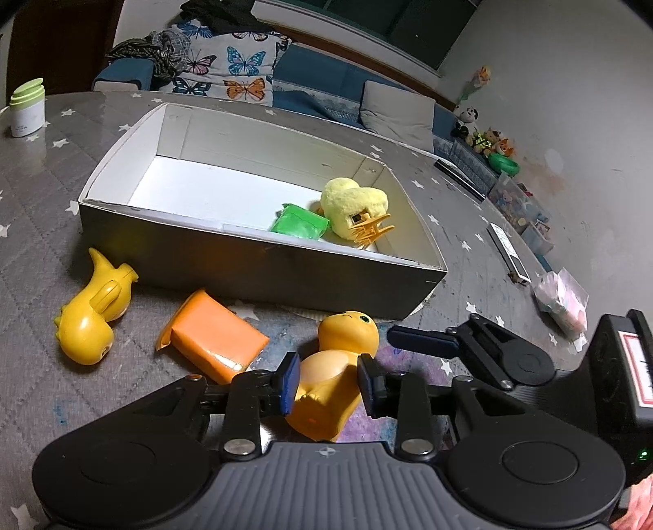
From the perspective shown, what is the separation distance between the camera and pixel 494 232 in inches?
21.87

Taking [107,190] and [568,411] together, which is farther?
[107,190]

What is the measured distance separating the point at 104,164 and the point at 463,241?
0.498 meters

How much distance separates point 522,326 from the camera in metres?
0.392

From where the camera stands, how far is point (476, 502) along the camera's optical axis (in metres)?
0.040

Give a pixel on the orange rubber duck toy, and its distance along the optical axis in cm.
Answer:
[333,377], 15.4 cm

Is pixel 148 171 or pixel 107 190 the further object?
pixel 148 171

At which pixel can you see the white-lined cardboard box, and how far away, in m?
[253, 269], 0.197 m

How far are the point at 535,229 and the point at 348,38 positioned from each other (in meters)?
2.006

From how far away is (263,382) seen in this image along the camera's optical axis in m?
0.105

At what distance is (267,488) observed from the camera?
0.047 meters

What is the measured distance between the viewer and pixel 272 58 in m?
1.242

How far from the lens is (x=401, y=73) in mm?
2051

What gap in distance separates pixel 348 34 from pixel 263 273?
2551 mm

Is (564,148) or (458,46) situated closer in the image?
(564,148)

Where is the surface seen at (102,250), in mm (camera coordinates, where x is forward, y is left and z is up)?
(159, 150, 24)

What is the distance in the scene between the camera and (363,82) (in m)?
1.712

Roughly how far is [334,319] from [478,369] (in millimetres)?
104

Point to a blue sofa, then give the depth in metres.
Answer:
(318, 88), 1.635 metres

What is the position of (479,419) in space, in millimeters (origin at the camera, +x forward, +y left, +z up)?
(66, -39, -34)
